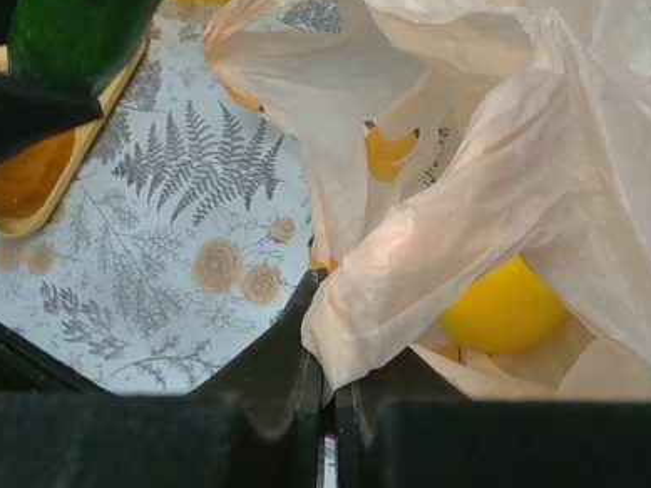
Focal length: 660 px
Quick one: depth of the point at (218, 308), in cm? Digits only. 46.0
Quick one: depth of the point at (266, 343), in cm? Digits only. 10.2
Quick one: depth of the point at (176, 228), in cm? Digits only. 49.1
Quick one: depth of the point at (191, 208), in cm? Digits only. 48.9
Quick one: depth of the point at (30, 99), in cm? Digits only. 24.0
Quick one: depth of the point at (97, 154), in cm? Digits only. 54.4
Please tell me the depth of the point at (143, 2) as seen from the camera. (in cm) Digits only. 21.4
